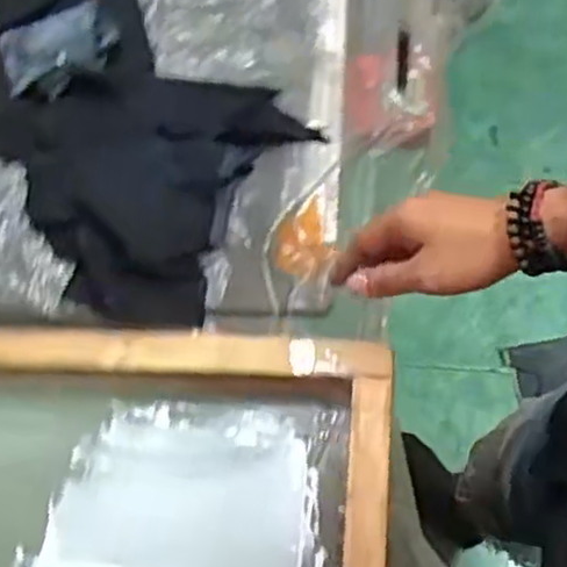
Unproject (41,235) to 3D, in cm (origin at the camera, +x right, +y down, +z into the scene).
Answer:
(-20.2, -3.8, 71.5)

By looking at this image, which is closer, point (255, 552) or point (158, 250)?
point (255, 552)

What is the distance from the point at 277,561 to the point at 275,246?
0.816 feet

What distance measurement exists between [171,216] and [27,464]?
234mm

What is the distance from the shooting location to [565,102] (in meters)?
1.75

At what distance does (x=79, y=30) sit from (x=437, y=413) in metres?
0.95

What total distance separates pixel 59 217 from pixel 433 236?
0.33 metres

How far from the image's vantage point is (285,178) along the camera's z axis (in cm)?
68.6

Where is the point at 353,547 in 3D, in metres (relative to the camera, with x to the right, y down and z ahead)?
(0.048, 0.181, 0.548)

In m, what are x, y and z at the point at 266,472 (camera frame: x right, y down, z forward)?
(-0.013, 0.142, 0.611)

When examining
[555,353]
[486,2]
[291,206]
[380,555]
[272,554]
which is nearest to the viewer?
[380,555]

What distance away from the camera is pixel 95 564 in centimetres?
59.8

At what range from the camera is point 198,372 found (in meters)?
0.62

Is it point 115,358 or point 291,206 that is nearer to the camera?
point 115,358

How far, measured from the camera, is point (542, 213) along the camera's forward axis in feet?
1.65

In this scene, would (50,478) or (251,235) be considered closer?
(50,478)

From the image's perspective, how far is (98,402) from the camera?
0.64m

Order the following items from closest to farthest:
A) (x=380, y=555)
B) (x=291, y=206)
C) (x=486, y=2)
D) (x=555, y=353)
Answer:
(x=380, y=555) < (x=291, y=206) < (x=486, y=2) < (x=555, y=353)

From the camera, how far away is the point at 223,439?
626 millimetres

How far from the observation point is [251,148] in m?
0.73

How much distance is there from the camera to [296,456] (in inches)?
24.07

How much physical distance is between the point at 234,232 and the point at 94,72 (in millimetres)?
199

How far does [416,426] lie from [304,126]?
2.961ft
